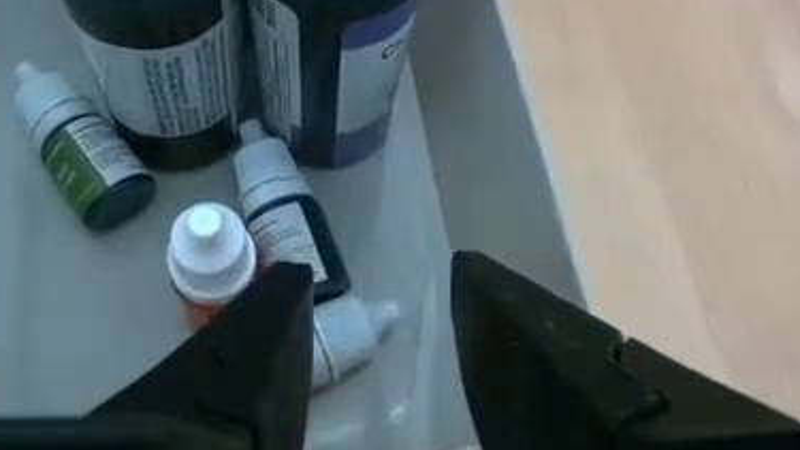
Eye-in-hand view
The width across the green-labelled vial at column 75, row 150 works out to 1.8 centimeters.
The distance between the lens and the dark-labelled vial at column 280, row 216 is 15.7 centimeters.
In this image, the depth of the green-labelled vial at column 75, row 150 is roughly 16.4 centimeters.
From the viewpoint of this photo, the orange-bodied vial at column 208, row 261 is 12.8 centimeters away.
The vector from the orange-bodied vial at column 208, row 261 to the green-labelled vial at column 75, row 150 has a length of 5.5 centimeters.
